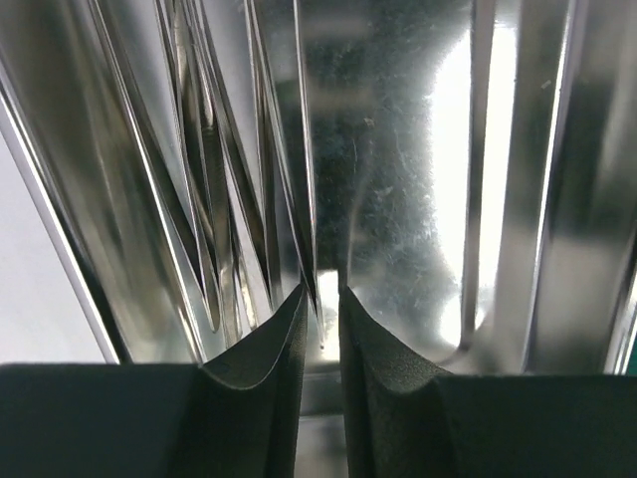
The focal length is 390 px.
As far as I can tell, the point at <20, 354> is 0.17 meters from the camera.
The vector from the instrument seen at <317, 284> to the tray seen at <398, 199> has a length of 0.05 meters.
The point at <52, 119> lies at roughly 0.10 meters from the camera.
Depth comparison of the tray seen at <398, 199> and the point at <267, 413>: the farther is the tray seen at <398, 199>.
